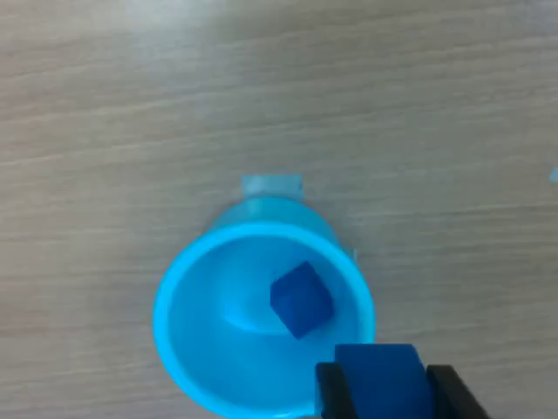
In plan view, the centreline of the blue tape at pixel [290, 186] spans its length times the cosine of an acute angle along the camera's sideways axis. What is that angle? 0 degrees
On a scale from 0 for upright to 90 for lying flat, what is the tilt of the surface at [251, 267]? 88 degrees
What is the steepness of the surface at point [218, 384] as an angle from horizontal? 90 degrees
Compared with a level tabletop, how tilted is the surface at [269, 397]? 89 degrees
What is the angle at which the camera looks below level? 73 degrees
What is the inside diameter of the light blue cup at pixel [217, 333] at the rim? 9 cm
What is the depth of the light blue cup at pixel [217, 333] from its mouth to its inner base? 7 cm
